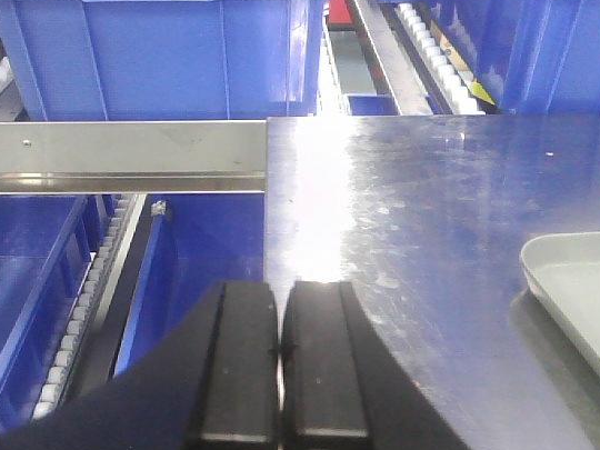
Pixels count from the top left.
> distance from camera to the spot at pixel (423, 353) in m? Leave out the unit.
0.298
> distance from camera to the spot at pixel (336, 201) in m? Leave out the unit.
0.427
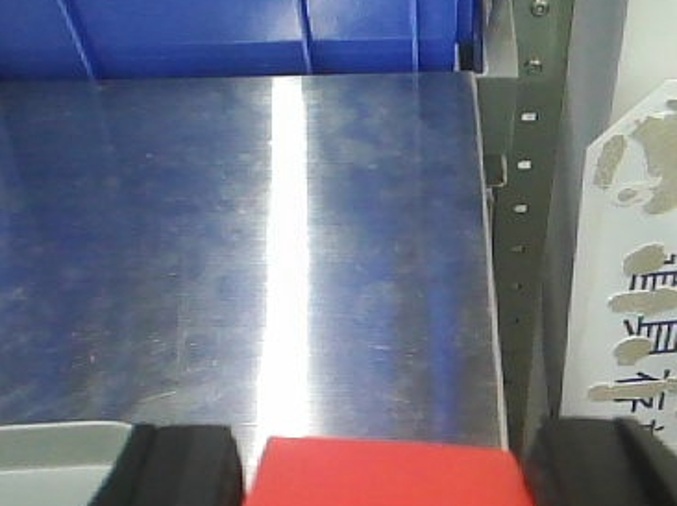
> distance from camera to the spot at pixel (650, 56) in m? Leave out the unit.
0.790
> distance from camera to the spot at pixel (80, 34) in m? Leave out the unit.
0.555
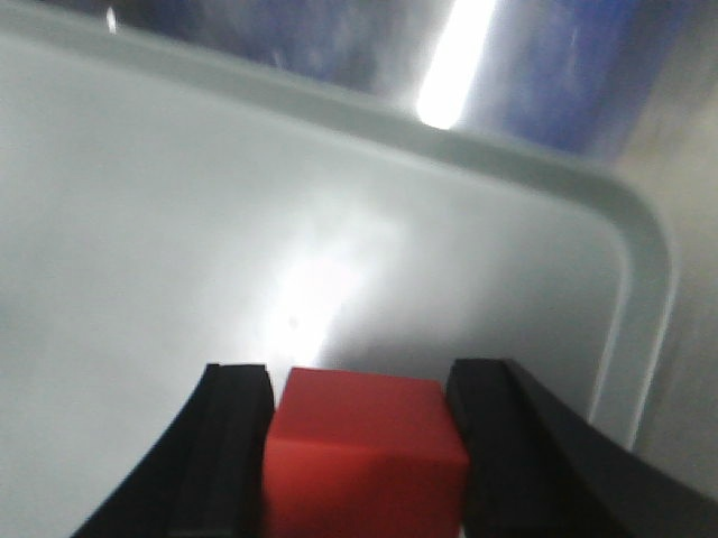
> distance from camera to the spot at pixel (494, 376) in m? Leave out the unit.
0.107
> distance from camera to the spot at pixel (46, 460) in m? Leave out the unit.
0.218
